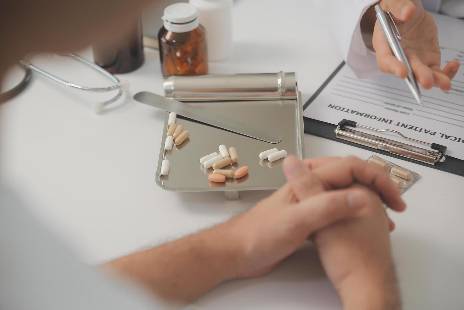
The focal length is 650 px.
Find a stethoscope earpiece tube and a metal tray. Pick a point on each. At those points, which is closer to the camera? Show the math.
Stethoscope earpiece tube: pixel (95, 67), depth ≈ 80.8 cm
Metal tray: pixel (243, 145), depth ≈ 67.7 cm
Compare the depths: 67.7 < 80.8
Closer: metal tray
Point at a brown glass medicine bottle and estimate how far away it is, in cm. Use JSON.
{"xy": [182, 42], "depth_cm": 76.7}
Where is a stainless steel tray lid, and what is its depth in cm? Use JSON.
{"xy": [232, 87], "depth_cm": 73.7}
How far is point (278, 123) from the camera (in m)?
0.703
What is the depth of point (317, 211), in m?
0.532
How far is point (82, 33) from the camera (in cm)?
33.8
